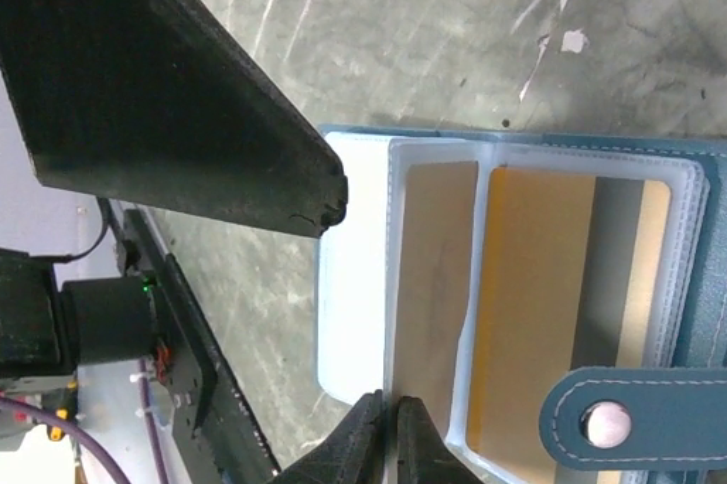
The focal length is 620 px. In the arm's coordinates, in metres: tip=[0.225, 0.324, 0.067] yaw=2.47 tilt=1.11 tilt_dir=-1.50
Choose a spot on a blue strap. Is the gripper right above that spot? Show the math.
Blue strap: pixel (692, 405)
Spot straight below the gripper: (513, 385)
Gap right in the picture ≈ 0.059 m
Gap up in the picture ≈ 0.008 m, ignoring height (the point only appears below the landing spot because of the viewpoint)
Picture right, in the arm's axes = (cos(yaw), sin(yaw)) = (cos(2.47), sin(2.47)) = (-0.783, 0.622)
Picture up, in the arm's axes = (-sin(yaw), cos(yaw)) = (-0.622, -0.783)
Move = gap right × picture right + gap up × picture up = 0.059 × (-0.783, 0.622) + 0.008 × (-0.622, -0.783) = (-0.051, 0.030) m
Goal = tip + move = (0.225, 0.324) + (-0.051, 0.030) = (0.174, 0.354) m
Distance to move = √((-0.051)² + 0.030²) = 0.059 m
Lined up (within 0.02 m)? 0.059 ≥ 0.02, so no
